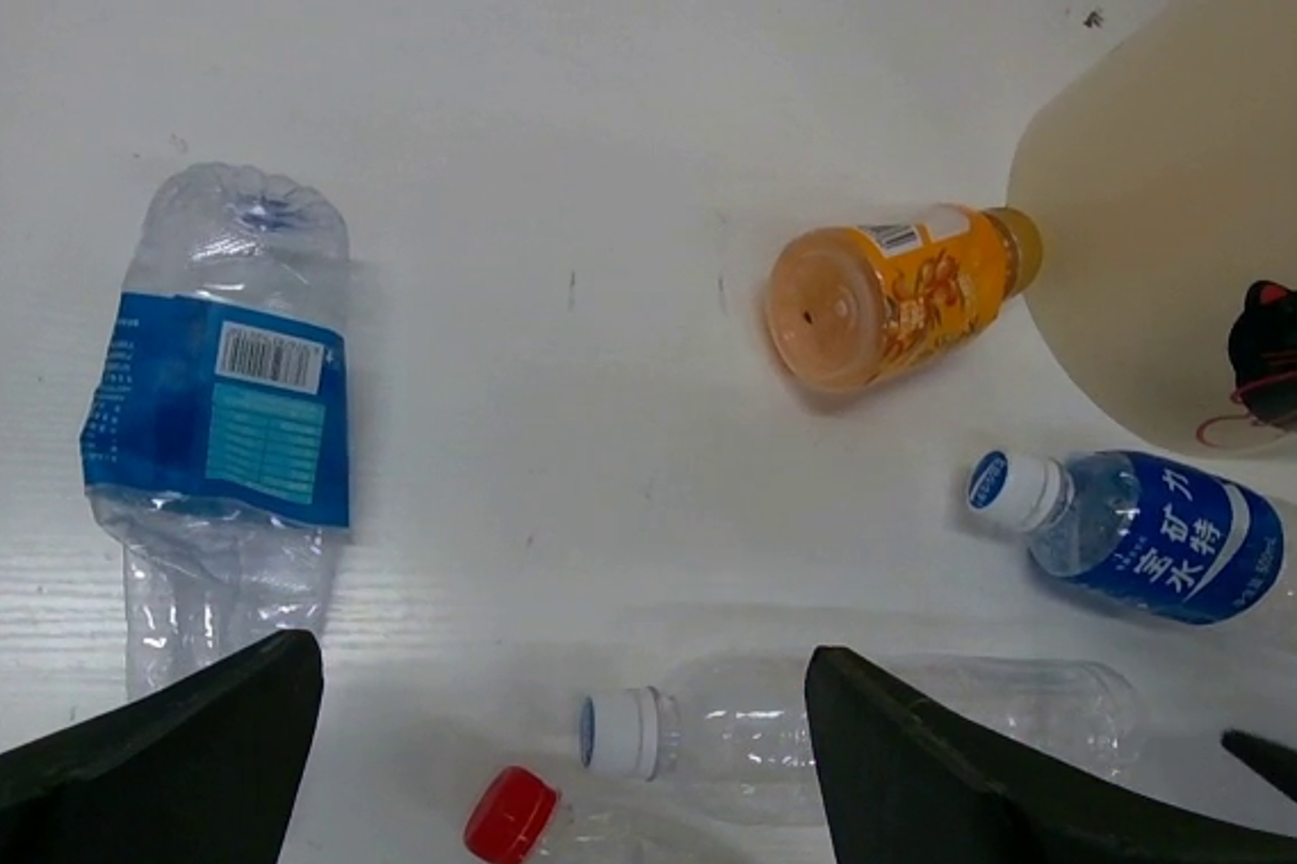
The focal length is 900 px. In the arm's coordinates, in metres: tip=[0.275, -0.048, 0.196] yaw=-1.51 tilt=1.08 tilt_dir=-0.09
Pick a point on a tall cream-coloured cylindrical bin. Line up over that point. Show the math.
Tall cream-coloured cylindrical bin: pixel (1170, 172)
Spot straight below the gripper: (447, 688)
Error right in the image ≈ 0.258 m
Error up in the image ≈ 0.196 m
Image right, in the arm's axes = (cos(yaw), sin(yaw)) = (cos(-1.51), sin(-1.51)) = (0.061, -0.998)
Image up, in the arm's axes = (-sin(yaw), cos(yaw)) = (0.998, 0.061)
Move = error right × image right + error up × image up = 0.258 × (0.061, -0.998) + 0.196 × (0.998, 0.061) = (0.211, -0.246) m
Goal = tip + move = (0.275, -0.048) + (0.211, -0.246) = (0.486, -0.294) m
Distance to move = √(0.211² + (-0.246)²) = 0.324 m
Lined up before the move (within 0.02 m)? 0.324 ≥ 0.02, so no
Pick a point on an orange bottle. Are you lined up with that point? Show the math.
Orange bottle: pixel (871, 297)
Spot straight below the gripper: (447, 688)
Error right in the image ≈ 0.139 m
Error up in the image ≈ 0.138 m
Image right, in the arm's axes = (cos(yaw), sin(yaw)) = (cos(-1.51), sin(-1.51)) = (0.061, -0.998)
Image up, in the arm's axes = (-sin(yaw), cos(yaw)) = (0.998, 0.061)
Move = error right × image right + error up × image up = 0.139 × (0.061, -0.998) + 0.138 × (0.998, 0.061) = (0.146, -0.130) m
Goal = tip + move = (0.275, -0.048) + (0.146, -0.130) = (0.421, -0.178) m
Distance to move = √(0.146² + (-0.130)²) = 0.195 m
Lined up (within 0.02 m)? 0.195 ≥ 0.02, so no
